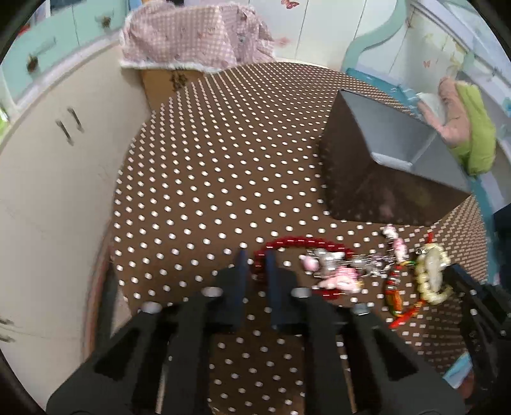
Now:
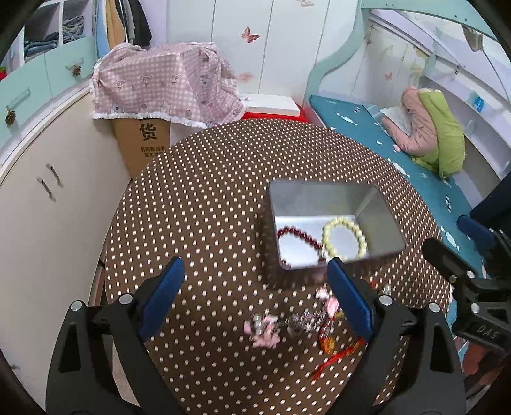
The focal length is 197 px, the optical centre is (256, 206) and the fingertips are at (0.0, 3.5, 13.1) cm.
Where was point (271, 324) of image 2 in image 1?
[338, 260]
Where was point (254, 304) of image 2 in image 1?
[314, 232]
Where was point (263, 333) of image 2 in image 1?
[335, 269]
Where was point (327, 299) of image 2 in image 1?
[394, 240]
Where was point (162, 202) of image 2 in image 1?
[194, 124]
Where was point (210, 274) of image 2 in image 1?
[259, 189]
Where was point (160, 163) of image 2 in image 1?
[194, 90]
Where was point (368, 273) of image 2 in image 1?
[425, 223]
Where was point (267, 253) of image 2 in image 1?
[329, 176]
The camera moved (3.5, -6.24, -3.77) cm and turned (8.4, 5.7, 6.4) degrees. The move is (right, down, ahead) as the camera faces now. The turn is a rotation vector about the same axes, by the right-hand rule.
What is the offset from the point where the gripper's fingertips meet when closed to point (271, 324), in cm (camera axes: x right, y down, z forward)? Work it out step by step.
In image 1: (338, 260)
Lens distortion: too large to triangulate
Depth ≈ 16.4 cm
Right of the camera ≈ 1.5 cm
Down from the camera ≈ 11.4 cm
Offset = (right, down, depth) − fingertips = (1.5, 11.4, 16.4) − (0.0, 3.5, 13.1) = (1.5, 7.9, 3.3) cm
Between the fingers? no
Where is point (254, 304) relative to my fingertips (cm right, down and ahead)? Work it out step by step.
In image 1: (314, 232)
Lens distortion: too large to triangulate
Depth ≈ 18.3 cm
Right of the camera ≈ -0.2 cm
Down from the camera ≈ 9.9 cm
Offset = (right, down, depth) − fingertips = (-0.2, 9.9, 18.3) − (0.0, 3.5, 13.1) = (-0.2, 6.4, 5.2) cm
Between the fingers? no
